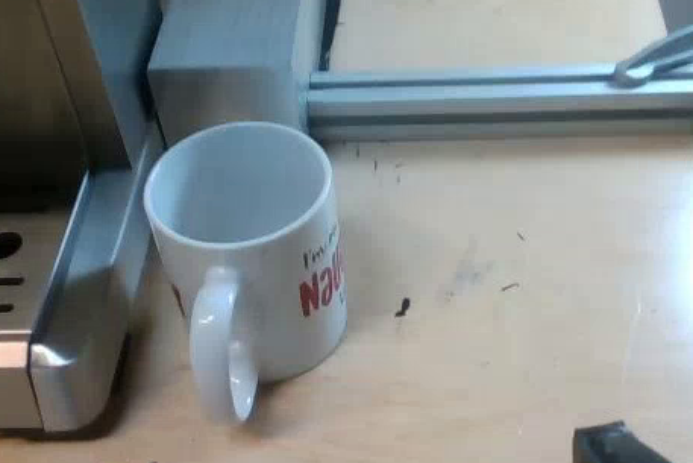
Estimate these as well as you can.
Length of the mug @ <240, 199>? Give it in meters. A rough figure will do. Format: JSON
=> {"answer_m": 0.12}
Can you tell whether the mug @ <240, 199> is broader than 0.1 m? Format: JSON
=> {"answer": false}
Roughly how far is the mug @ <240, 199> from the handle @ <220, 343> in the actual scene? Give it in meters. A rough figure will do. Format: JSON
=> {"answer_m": 0.11}
